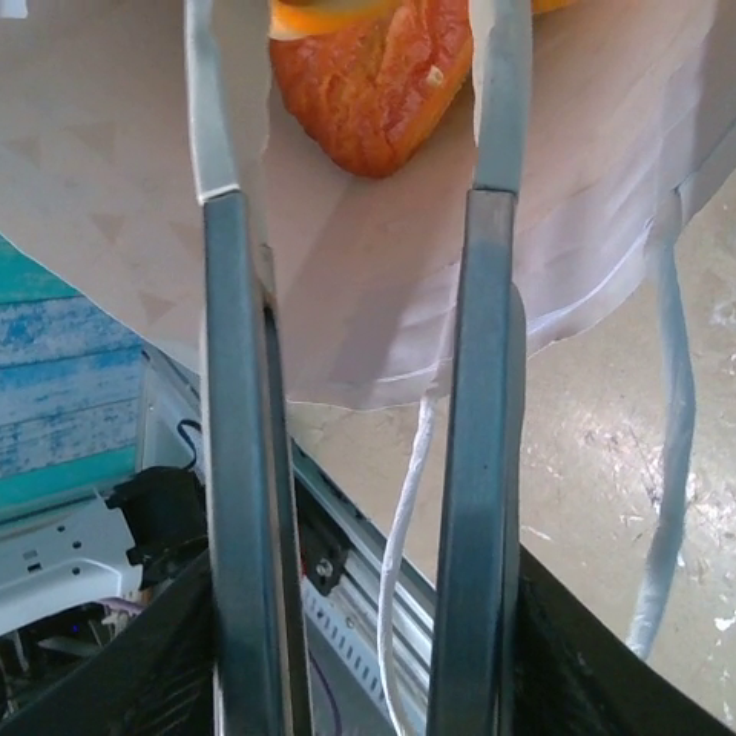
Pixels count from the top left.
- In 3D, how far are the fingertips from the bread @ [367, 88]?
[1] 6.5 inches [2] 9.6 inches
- [1] 6.5 inches
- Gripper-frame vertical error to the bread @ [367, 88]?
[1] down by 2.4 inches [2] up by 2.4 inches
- [2] up by 2.4 inches
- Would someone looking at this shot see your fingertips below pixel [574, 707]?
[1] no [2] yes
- [1] no
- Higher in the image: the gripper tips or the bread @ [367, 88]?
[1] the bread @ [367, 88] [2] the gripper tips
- [1] the bread @ [367, 88]
